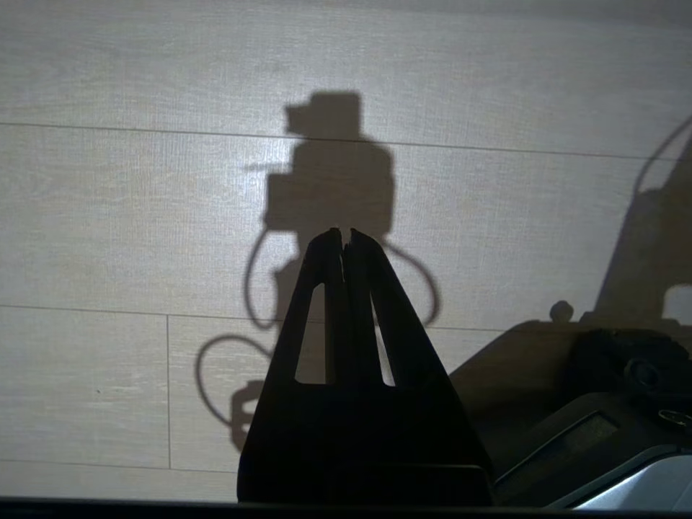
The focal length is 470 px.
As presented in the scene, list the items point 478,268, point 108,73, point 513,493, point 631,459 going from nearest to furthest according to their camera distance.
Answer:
point 631,459, point 513,493, point 108,73, point 478,268

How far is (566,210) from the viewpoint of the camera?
0.522 meters

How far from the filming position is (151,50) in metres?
0.448

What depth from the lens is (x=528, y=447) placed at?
368 millimetres

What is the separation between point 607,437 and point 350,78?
1.227ft

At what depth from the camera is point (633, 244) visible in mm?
538

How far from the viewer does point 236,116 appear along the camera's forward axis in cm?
46.9

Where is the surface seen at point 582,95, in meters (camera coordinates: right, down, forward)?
(0.237, -0.166, 0.497)

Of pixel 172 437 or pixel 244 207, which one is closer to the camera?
pixel 244 207

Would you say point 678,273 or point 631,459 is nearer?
point 631,459

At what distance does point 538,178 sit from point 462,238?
9.9 cm

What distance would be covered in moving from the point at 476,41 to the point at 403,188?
0.158 meters

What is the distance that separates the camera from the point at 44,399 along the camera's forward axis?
0.518 metres

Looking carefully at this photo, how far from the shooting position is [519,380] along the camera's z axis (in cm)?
56.1

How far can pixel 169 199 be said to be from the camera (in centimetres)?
48.1

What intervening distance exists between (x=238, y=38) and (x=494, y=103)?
0.265 m

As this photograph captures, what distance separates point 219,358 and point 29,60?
0.365m

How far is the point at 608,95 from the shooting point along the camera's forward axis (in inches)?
19.67

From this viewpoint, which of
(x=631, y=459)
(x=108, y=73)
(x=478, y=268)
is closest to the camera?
(x=631, y=459)

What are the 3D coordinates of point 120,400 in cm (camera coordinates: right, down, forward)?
(-26.6, 16.6, 52.6)

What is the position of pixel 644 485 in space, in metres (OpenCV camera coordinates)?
(0.183, 0.140, 0.304)

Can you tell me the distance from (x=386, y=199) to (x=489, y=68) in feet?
0.533

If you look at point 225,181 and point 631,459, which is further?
point 225,181
